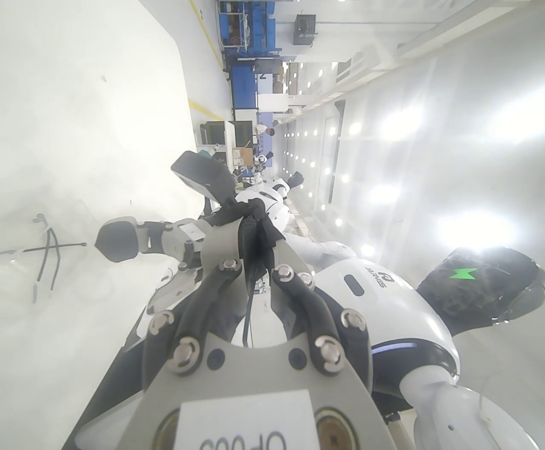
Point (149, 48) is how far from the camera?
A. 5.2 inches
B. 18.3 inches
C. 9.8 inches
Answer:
B.
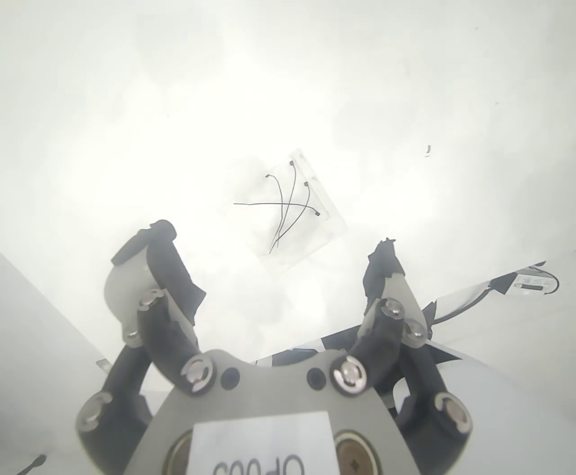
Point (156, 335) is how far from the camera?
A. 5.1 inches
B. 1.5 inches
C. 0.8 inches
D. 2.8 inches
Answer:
D.
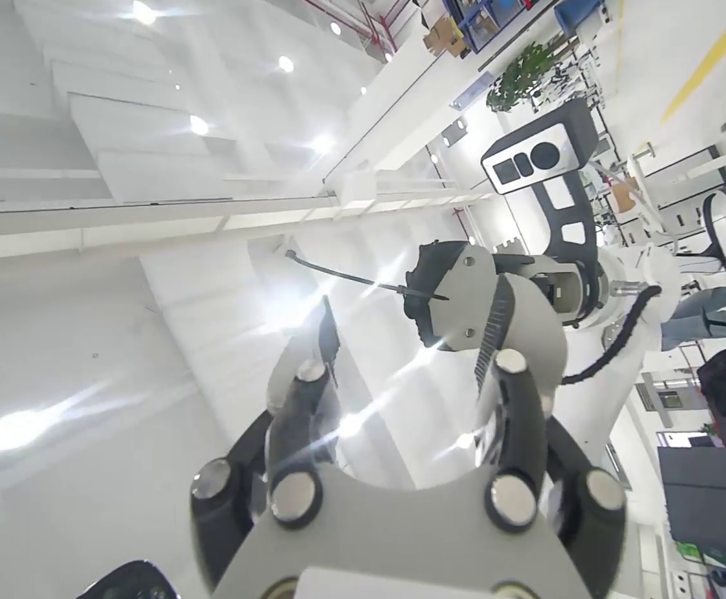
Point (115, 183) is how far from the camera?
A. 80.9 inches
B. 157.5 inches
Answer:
B.
